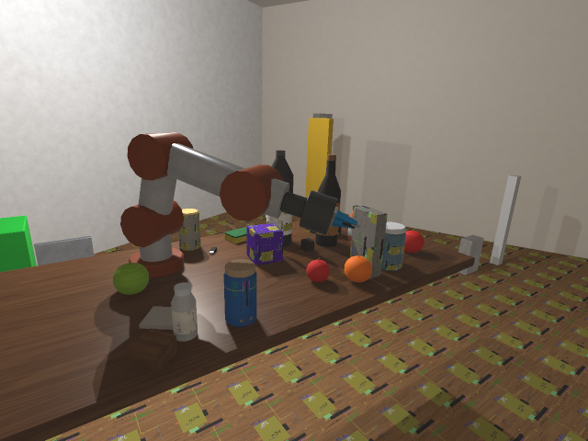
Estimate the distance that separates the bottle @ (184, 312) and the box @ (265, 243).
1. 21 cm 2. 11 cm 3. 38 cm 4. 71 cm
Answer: 3.
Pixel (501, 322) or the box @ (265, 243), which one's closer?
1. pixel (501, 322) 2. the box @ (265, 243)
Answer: 2.
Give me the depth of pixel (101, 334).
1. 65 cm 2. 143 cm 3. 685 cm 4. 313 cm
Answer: 1.
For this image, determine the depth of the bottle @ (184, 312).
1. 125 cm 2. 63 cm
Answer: 2.
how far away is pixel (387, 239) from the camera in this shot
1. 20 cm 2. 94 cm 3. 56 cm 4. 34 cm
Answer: 2.
